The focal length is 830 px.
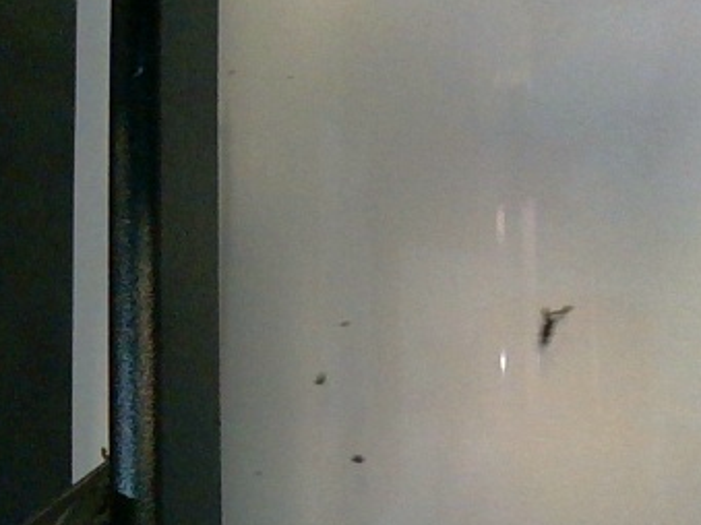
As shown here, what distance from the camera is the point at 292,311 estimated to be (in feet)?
0.91

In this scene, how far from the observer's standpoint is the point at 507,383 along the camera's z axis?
24.3 centimetres

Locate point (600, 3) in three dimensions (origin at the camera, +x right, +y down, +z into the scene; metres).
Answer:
(0.075, -0.077, 0.247)

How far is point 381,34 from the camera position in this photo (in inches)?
10.95

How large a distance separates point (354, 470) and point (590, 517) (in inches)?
2.97

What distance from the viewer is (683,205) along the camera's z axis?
229mm

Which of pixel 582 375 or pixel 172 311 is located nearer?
pixel 172 311

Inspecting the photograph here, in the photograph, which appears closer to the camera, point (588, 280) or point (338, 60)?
point (588, 280)

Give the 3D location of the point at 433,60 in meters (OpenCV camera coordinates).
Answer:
(0.027, -0.064, 0.269)

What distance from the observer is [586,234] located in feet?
0.79

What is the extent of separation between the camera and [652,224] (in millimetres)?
232

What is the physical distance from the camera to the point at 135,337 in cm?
8.9

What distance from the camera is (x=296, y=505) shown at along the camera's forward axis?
0.882ft

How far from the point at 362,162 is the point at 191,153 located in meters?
0.18

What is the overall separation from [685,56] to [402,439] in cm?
14.1

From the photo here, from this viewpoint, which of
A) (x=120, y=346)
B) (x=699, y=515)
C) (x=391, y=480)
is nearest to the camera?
(x=120, y=346)

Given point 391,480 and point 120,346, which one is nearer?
point 120,346

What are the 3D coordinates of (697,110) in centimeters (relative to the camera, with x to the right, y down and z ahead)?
(9.9, -4.3, 23.1)

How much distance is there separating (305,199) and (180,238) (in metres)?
0.19

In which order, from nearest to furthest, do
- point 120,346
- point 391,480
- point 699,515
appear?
point 120,346
point 699,515
point 391,480

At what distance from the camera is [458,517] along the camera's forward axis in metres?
0.24

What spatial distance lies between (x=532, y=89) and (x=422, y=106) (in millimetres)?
36

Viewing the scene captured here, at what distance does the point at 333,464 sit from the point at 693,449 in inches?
4.38
